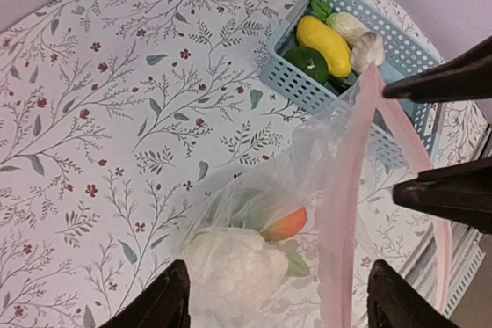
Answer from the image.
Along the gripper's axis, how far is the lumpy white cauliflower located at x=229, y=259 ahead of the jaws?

About 0.138 m.

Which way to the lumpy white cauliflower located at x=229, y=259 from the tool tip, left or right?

Left.

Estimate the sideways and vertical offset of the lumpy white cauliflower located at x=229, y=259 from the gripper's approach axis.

Left: 0.051 m; down: 0.161 m.

